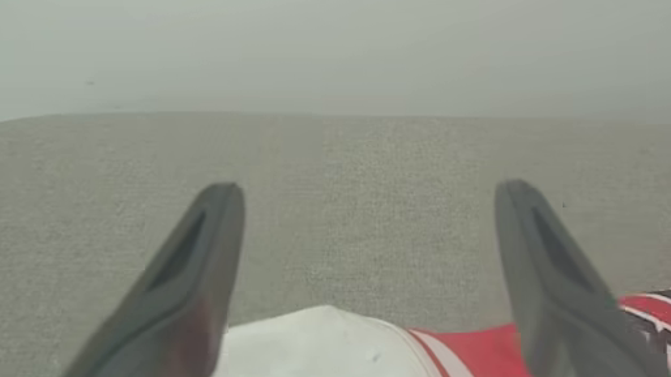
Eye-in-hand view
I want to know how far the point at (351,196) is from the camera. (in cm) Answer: approximately 38.5cm
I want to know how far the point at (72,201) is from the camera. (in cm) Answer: approximately 39.3cm
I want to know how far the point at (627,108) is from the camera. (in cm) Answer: approximately 66.2cm
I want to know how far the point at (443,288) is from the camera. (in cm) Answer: approximately 31.2cm
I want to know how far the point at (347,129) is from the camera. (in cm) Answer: approximately 46.7cm
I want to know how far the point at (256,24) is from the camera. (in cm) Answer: approximately 65.3cm
